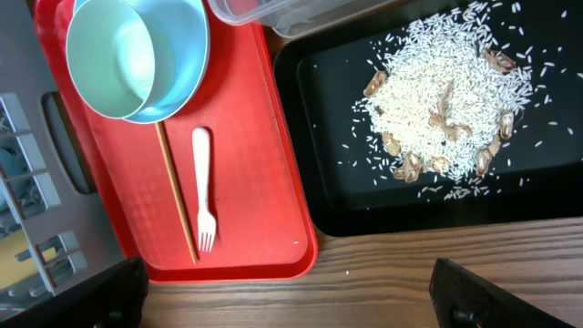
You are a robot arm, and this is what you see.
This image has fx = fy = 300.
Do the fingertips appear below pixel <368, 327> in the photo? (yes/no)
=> no
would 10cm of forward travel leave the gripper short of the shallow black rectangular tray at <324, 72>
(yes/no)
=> yes
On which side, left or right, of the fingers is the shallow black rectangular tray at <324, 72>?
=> right
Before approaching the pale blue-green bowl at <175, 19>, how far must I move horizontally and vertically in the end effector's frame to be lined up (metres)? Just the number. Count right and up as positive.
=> [-0.122, 0.081]
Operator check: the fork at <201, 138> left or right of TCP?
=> left
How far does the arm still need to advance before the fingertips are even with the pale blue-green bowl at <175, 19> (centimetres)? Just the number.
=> 27.3
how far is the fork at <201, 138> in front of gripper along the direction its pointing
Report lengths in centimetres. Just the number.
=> 25.3
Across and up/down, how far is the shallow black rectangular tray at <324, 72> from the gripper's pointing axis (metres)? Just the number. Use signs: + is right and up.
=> [0.033, 0.032]
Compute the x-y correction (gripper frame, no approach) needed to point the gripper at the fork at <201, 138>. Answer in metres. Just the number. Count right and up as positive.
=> [-0.103, -0.045]
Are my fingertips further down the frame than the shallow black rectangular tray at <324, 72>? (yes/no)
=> yes
